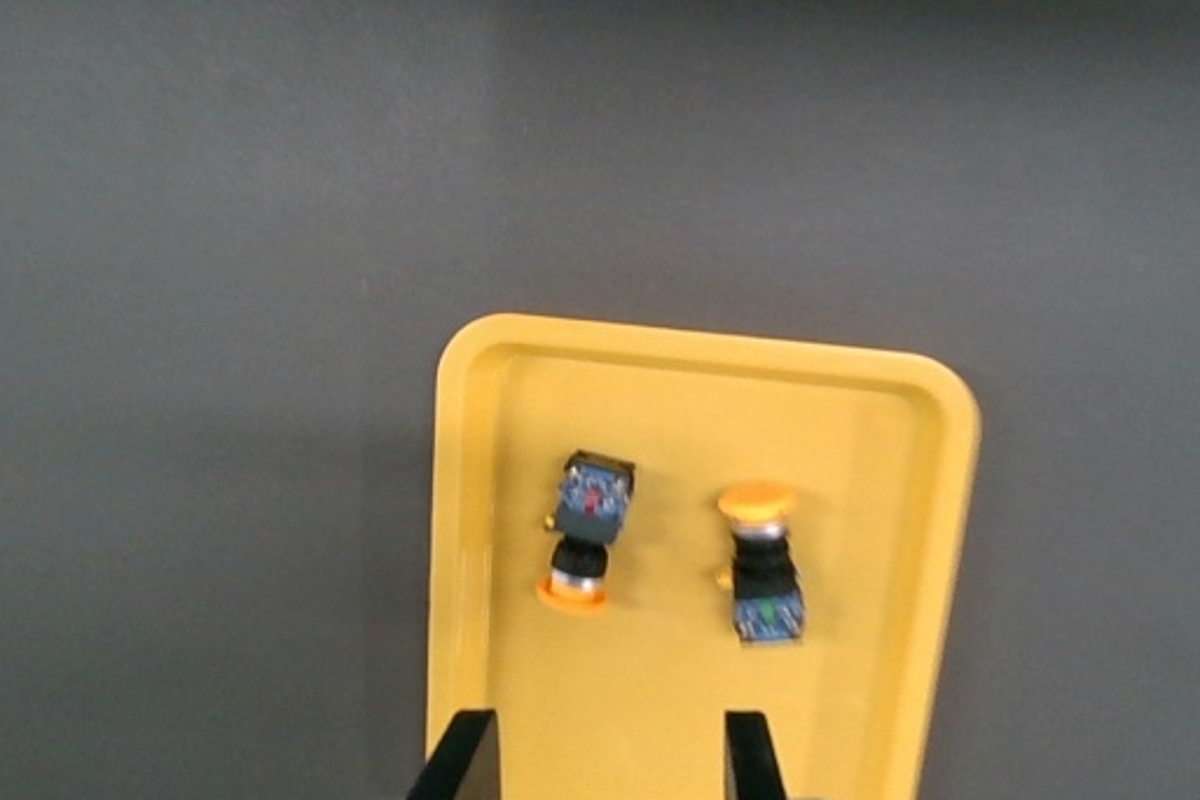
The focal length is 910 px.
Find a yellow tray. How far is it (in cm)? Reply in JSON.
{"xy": [609, 698], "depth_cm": 51.3}
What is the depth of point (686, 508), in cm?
48.4
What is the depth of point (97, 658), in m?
0.546
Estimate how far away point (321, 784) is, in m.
0.548
